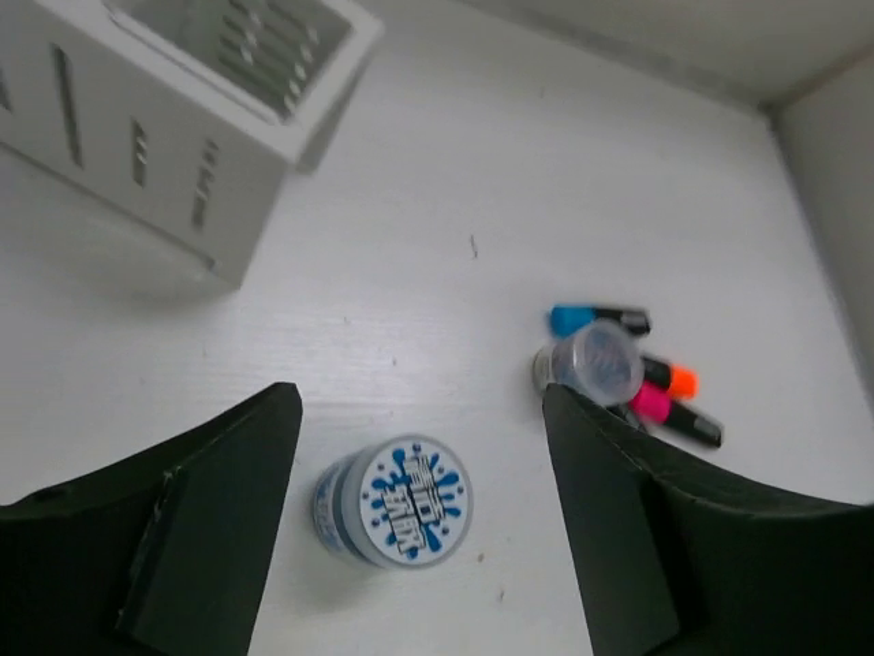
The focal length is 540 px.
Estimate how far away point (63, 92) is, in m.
0.229
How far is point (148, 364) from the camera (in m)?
0.284
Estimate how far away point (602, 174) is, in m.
0.530
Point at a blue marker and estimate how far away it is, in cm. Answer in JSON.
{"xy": [566, 317], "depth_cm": 42.1}
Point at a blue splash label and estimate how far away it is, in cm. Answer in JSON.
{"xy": [417, 506], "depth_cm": 25.6}
